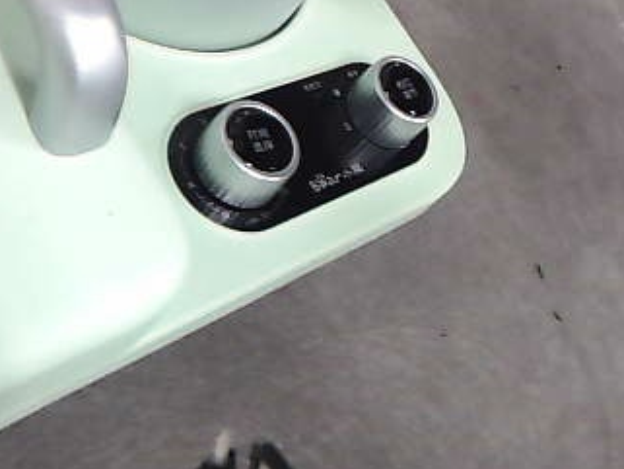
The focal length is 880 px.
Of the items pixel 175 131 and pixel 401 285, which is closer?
pixel 175 131

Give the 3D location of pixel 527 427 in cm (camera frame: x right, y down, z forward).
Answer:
(9.9, 8.9, 41.6)

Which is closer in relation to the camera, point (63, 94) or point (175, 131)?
point (63, 94)

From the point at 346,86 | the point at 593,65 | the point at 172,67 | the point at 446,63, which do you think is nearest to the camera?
the point at 172,67

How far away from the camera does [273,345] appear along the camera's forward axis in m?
0.36

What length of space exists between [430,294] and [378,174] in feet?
0.30

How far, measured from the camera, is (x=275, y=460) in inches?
4.41

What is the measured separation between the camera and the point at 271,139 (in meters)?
0.31

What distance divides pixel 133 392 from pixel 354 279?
0.409ft

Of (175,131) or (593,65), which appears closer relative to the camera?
(175,131)

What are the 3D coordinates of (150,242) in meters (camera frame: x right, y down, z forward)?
(-0.045, 0.002, 0.246)

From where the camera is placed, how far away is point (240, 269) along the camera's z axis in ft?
0.98

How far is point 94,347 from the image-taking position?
0.23 meters

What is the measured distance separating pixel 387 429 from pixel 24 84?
210 millimetres

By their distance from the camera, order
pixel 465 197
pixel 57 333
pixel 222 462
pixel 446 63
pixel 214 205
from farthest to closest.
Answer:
pixel 446 63
pixel 465 197
pixel 214 205
pixel 57 333
pixel 222 462

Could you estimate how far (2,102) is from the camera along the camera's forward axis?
0.791 ft

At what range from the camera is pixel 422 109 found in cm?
35.5

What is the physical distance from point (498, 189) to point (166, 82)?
23.0 centimetres

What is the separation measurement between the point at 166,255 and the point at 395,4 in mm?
314

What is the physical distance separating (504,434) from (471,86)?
208mm

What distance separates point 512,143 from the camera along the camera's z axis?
0.51 m

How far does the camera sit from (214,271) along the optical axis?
293 mm

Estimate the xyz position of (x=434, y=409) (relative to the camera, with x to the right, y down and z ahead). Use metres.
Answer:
(0.054, 0.077, 0.392)
